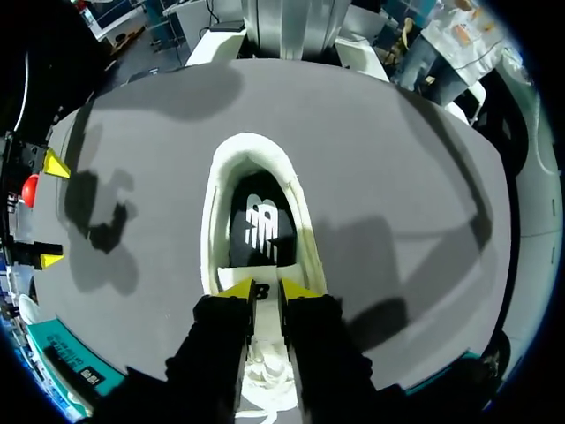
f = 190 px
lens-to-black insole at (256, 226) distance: 6.5 inches
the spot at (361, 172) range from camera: 8.7 inches
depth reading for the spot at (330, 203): 8.5 inches
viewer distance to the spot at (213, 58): 20.5 inches
